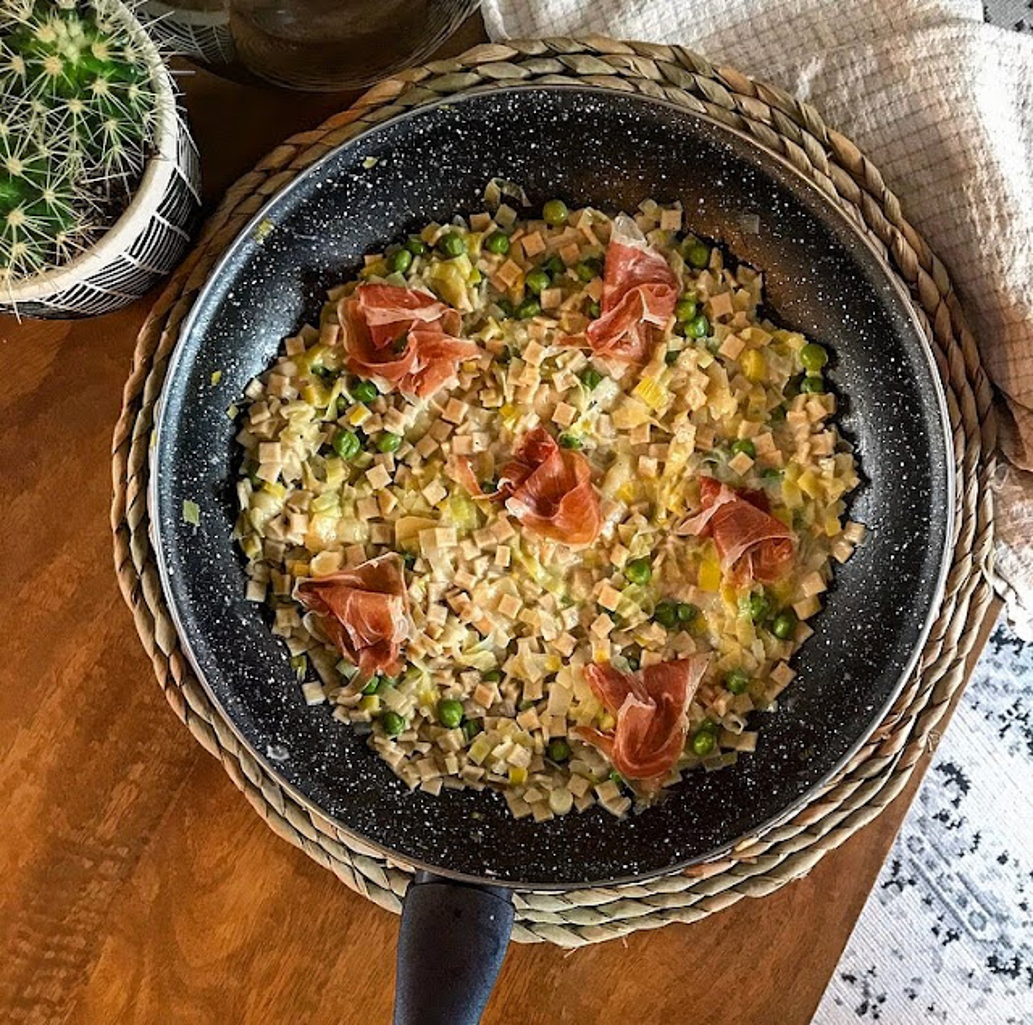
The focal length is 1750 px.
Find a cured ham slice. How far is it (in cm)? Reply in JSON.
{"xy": [631, 296], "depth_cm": 62.0}
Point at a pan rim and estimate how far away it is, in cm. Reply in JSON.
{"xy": [825, 775], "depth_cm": 59.6}
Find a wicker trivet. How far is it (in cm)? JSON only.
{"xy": [964, 426], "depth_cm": 61.8}
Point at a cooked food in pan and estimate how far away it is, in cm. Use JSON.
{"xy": [546, 502], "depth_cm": 62.2}
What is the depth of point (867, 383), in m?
0.621
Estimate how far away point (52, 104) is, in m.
0.530
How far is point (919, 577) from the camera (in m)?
0.601
